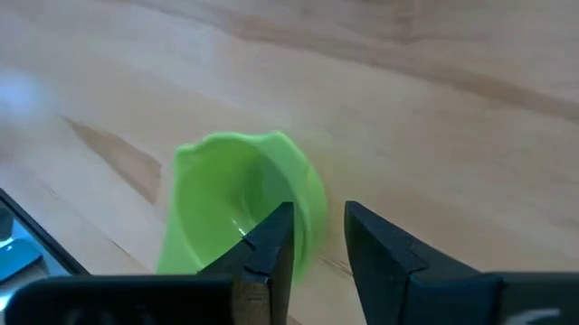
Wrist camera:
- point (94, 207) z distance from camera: 23.3 cm.
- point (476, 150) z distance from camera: 10.2 cm.
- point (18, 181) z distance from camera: 29.5 cm.
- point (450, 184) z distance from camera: 10.8 cm.
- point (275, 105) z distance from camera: 13.8 cm.
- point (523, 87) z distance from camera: 9.3 cm.
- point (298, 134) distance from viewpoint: 13.5 cm.
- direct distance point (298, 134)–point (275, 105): 1.8 cm.
